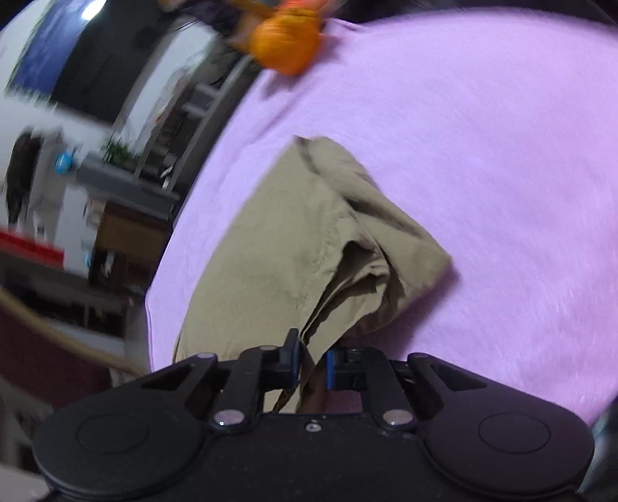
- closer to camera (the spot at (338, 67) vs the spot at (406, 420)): spot at (406, 420)
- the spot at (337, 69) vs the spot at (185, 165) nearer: spot at (337, 69)
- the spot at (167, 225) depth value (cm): 214
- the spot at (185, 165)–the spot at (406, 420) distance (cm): 243
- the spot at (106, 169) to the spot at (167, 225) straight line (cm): 72
